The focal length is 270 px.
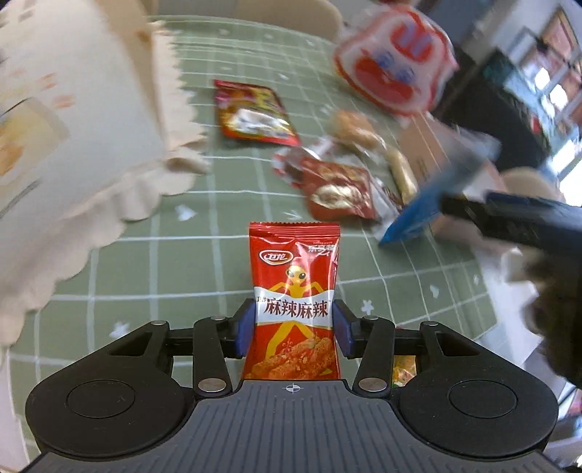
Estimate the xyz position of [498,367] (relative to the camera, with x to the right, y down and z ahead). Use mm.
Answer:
(60, 37, 56)

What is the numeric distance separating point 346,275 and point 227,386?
0.639 feet

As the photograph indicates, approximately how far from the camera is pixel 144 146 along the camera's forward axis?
204 millimetres

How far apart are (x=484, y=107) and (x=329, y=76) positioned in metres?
1.977

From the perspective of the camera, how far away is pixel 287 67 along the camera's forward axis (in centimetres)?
42.9

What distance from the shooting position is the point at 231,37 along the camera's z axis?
1.443 feet

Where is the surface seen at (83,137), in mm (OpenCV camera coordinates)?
(-157, -77, 149)

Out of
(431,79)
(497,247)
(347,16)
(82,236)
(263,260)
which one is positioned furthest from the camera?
(347,16)

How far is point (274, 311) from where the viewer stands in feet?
0.421

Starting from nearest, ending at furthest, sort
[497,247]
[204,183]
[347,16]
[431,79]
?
[204,183]
[497,247]
[431,79]
[347,16]

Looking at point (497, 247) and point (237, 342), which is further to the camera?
point (497, 247)

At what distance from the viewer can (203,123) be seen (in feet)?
0.924

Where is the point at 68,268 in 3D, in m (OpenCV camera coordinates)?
(-0.172, 0.021, 0.157)

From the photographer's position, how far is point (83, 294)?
0.510 feet

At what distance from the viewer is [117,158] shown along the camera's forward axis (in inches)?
7.23

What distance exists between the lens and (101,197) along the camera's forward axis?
18.1cm

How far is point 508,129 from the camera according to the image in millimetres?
1414

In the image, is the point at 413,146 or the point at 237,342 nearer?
the point at 237,342

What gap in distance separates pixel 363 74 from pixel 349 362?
45.0 centimetres

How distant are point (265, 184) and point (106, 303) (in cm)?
18.2

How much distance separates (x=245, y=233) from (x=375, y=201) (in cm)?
15.2

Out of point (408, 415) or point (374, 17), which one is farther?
point (374, 17)

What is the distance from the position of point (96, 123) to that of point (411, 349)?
0.795ft
